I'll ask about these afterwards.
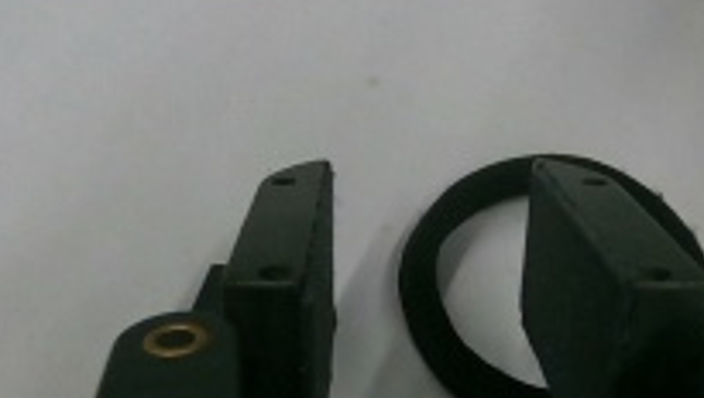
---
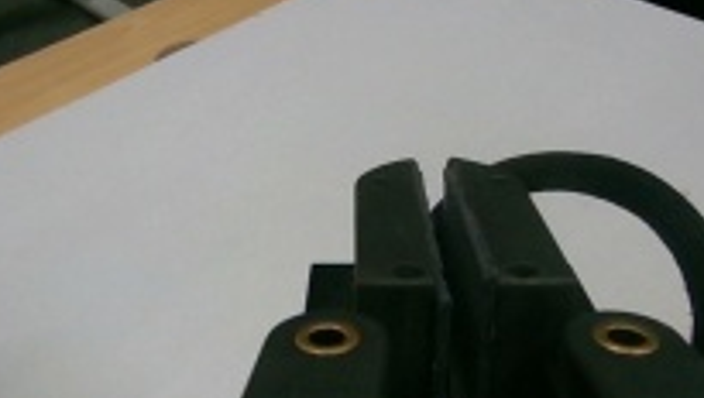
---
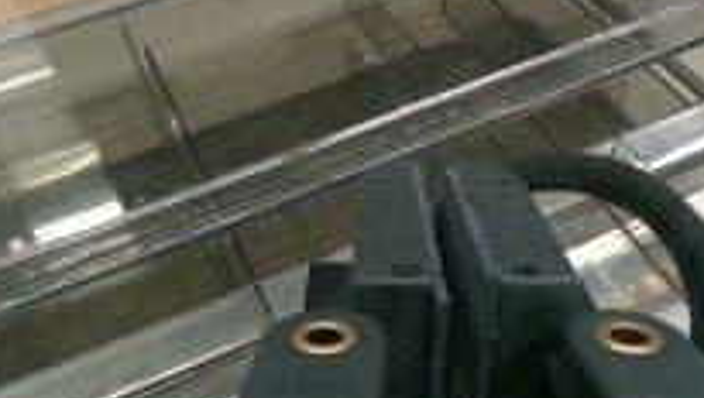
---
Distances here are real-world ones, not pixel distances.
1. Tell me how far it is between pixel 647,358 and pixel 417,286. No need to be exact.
~1 inch
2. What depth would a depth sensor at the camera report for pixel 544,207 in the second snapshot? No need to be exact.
~15 inches
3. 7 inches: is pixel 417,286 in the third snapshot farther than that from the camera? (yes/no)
No
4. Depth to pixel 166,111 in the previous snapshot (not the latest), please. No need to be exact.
~17 inches
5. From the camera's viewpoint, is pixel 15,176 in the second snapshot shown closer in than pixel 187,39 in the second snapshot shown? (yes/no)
Yes
